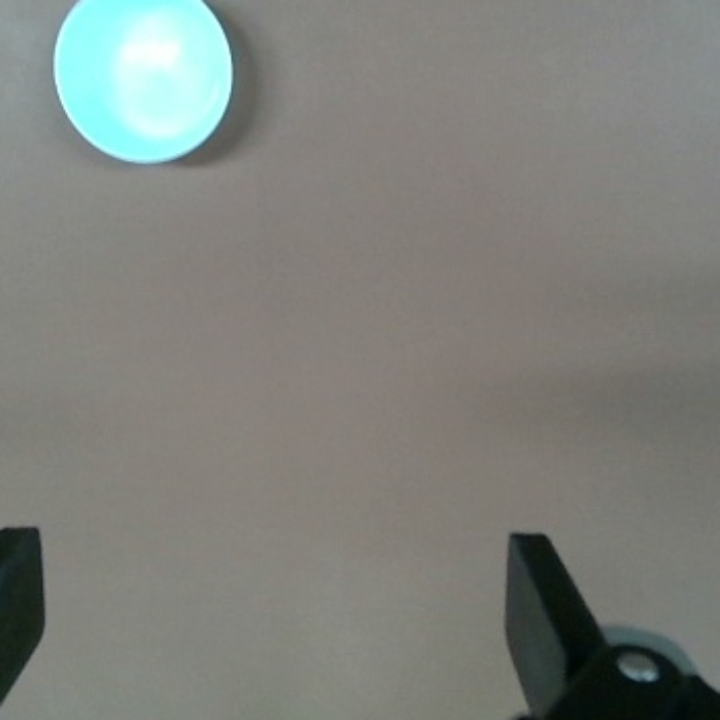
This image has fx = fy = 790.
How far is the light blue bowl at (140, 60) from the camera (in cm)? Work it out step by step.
Real size ≈ 12.0 cm
Edges: (54, 69), (232, 69)
Size in the image = 232 − 54 = 178 px
Distance from the camera = focal length × real size ÷ size in the image = 790 × 12.0 ÷ 178 = 53.3 cm
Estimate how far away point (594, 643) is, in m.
0.11
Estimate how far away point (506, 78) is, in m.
0.56
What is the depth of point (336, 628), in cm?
64.5
